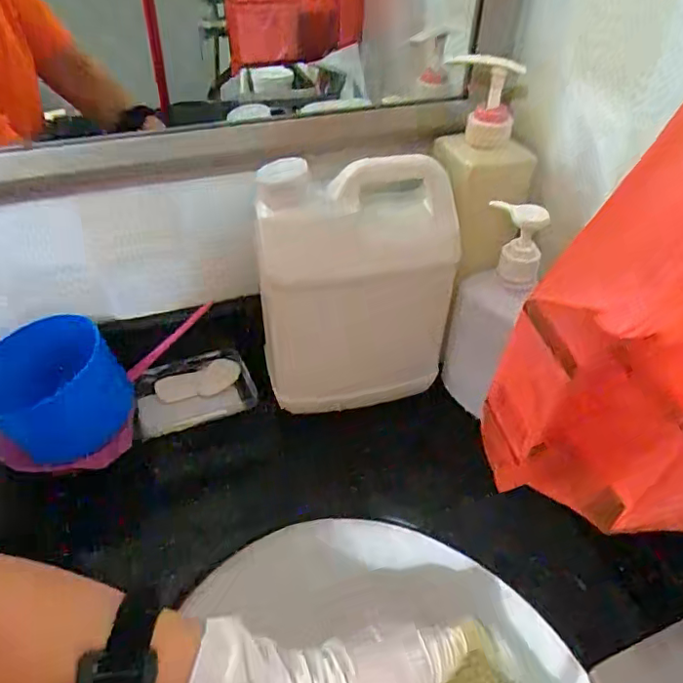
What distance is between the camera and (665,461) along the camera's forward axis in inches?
7.46

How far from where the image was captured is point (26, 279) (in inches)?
18.43

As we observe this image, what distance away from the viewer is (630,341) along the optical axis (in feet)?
0.576

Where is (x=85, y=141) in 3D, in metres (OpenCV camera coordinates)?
(-0.183, -0.143, 0.396)

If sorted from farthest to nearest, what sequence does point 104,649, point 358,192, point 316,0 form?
point 316,0
point 358,192
point 104,649

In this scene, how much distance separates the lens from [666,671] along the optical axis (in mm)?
247

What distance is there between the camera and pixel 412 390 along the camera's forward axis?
51.5 cm

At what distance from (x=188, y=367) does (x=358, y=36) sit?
0.507m

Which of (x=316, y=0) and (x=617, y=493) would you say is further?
(x=316, y=0)

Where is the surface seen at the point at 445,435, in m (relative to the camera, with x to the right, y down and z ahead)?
(0.102, 0.092, 0.543)

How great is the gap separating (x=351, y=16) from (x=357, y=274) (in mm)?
437

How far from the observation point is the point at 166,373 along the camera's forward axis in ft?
1.772

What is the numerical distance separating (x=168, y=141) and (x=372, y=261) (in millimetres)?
177

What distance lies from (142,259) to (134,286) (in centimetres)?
2.9

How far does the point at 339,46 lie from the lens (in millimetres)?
715

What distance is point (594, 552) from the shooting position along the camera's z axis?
509 mm

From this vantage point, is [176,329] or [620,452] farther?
[176,329]

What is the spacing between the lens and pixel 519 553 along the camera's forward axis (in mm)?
526

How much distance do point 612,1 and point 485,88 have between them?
0.314 ft

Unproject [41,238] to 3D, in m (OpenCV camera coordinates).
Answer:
(-0.242, -0.083, 0.447)

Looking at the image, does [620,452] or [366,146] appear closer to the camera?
[620,452]

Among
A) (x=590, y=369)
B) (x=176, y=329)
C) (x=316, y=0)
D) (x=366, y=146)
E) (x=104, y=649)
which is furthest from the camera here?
(x=316, y=0)

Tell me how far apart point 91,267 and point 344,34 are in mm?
444
